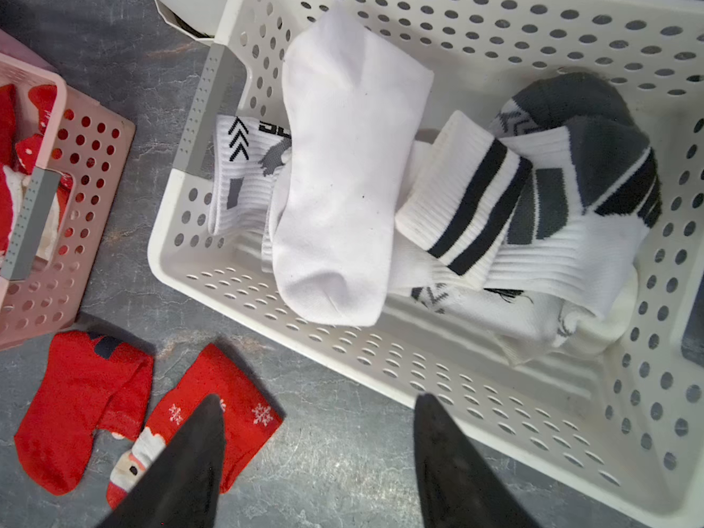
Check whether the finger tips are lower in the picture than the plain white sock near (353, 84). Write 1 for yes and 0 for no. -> 1.
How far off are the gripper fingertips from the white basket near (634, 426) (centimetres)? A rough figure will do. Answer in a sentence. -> From the fingertips, the distance to the white basket comes to 19 cm.
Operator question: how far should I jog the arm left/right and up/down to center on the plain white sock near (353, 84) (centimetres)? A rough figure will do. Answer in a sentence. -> Relative to where the gripper currently aims, the plain white sock near (353, 84) lies 2 cm right and 6 cm up.
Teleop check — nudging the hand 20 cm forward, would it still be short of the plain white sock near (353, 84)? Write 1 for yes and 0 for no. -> 0
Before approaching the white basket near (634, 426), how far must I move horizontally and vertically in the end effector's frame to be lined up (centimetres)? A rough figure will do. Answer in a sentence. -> It's 16 cm right and 8 cm down in the gripper's frame.
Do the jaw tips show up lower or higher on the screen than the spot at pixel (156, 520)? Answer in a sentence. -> In the photo, the jaw tips appear higher than the spot at pixel (156, 520).
